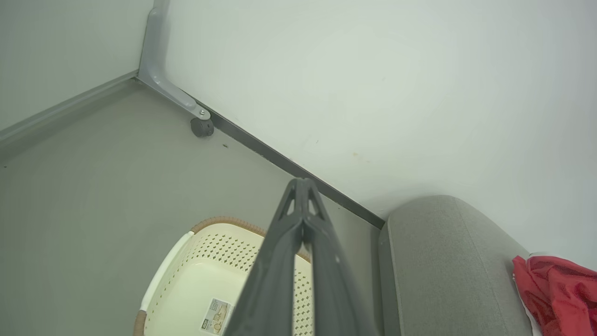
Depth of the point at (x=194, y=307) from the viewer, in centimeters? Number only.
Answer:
45
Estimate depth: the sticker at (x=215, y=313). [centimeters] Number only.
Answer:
46
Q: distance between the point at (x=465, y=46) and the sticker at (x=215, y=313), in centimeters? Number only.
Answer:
79
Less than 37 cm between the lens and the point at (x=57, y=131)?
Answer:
no
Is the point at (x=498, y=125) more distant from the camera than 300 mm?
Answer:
yes
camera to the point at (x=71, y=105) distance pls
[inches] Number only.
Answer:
18
